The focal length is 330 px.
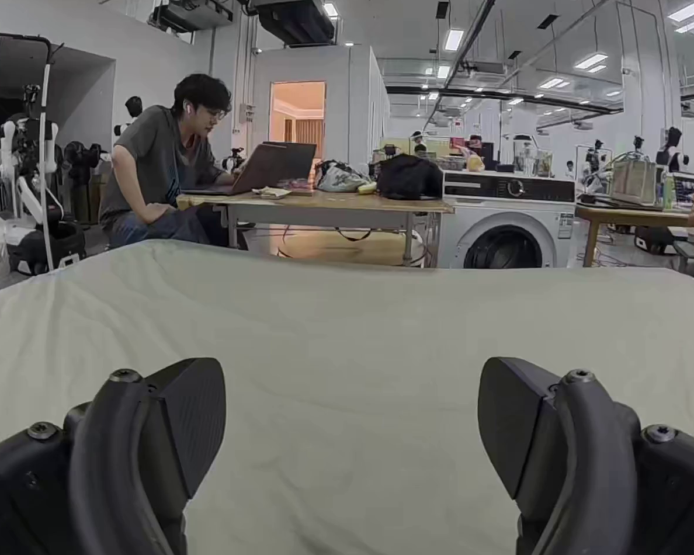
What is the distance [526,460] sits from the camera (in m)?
0.080

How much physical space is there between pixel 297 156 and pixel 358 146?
4.820 meters

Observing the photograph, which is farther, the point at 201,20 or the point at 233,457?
the point at 201,20

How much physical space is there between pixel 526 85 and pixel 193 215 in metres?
8.363

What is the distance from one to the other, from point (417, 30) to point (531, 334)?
8.099 meters

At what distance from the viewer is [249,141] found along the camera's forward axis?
5781 mm

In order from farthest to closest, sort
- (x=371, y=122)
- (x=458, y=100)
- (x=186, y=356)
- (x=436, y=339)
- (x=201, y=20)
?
(x=458, y=100), (x=371, y=122), (x=201, y=20), (x=436, y=339), (x=186, y=356)

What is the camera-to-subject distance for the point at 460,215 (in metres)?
1.223

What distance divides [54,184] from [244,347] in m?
4.762

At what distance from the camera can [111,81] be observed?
329.9 centimetres

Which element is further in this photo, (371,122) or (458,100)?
(458,100)

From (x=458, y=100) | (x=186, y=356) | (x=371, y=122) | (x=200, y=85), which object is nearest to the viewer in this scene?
(x=186, y=356)

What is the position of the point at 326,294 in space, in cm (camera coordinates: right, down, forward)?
(-4.6, 4.0, 76.0)

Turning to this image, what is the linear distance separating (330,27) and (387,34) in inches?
84.17

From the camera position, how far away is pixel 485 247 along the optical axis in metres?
1.300

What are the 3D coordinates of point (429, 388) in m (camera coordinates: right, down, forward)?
(0.112, 0.157, 0.445)

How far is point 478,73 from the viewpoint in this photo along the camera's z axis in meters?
6.481

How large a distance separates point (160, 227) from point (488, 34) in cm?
839.6

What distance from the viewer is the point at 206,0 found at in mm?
3627

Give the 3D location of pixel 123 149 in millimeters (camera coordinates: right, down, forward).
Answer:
(-833, -433, 982)

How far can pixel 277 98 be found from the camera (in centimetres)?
570.7

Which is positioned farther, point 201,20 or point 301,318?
point 201,20

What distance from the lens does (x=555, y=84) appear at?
19.981ft
